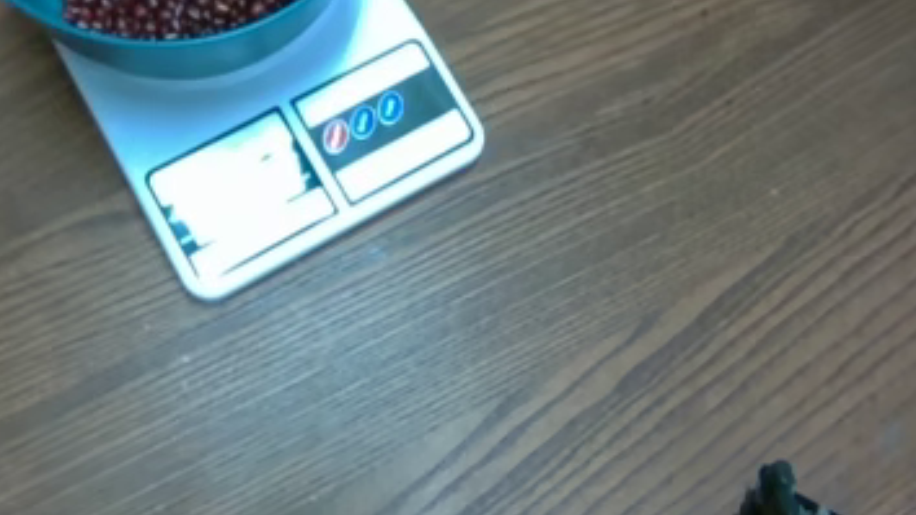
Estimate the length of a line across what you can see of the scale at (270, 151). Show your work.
True span: about 15.1 cm
Opposite edges: (128, 178), (418, 24)
Span in pixels = sqrt((418 - 128)^2 + (178 - 24)^2) = 328 px
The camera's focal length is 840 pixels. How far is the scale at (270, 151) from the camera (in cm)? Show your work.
Depth = focal length * true span / span in pixels = 840 * 15.1 / 328 = 38.7 cm
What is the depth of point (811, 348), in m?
0.38
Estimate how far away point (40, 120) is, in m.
0.39
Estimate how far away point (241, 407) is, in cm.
35.9
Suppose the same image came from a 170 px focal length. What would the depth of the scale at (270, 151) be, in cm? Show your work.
Depth = focal length * true span / span in pixels = 170 * 15.1 / 328 = 7.8 cm
